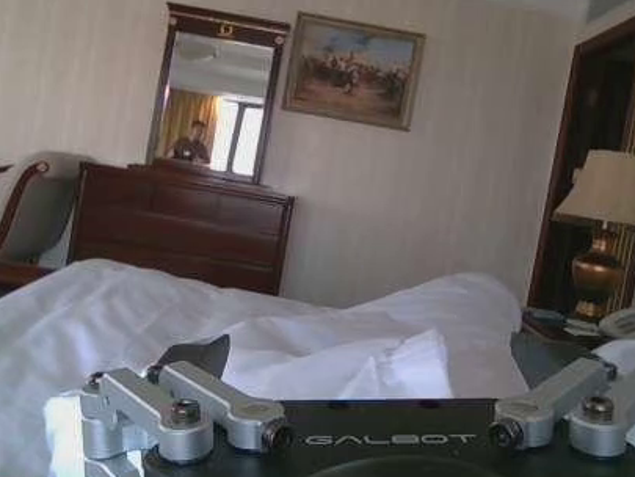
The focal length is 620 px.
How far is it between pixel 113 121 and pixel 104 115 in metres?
0.07

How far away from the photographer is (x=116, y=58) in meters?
3.72

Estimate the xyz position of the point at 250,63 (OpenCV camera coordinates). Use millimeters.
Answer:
(-407, -1059, 3705)

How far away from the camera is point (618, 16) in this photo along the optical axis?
3218 millimetres

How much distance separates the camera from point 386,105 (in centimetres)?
377.6

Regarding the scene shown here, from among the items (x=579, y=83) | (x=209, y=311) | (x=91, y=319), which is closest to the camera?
(x=91, y=319)

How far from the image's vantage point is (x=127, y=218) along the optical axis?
3.34 meters

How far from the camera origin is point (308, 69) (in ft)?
12.28

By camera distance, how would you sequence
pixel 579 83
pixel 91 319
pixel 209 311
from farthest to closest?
pixel 579 83 > pixel 209 311 > pixel 91 319

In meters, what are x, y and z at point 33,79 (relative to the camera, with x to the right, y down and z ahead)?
(-1.708, -0.960, 3.718)

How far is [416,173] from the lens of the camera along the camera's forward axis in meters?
3.82

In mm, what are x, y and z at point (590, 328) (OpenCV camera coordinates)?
(1057, 349, 2375)

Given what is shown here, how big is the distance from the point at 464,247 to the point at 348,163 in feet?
2.94

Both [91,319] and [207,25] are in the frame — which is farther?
[207,25]

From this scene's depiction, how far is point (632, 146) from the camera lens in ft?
9.37

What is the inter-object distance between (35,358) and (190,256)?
7.658 ft

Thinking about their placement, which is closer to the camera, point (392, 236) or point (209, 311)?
point (209, 311)

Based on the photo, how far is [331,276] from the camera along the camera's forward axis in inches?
152.07

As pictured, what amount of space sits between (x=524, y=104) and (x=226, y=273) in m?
2.10

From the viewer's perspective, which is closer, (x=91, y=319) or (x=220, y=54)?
(x=91, y=319)

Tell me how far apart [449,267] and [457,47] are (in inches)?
53.93

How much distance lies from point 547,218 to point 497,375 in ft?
10.04

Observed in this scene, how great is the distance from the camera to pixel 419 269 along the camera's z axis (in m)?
3.87
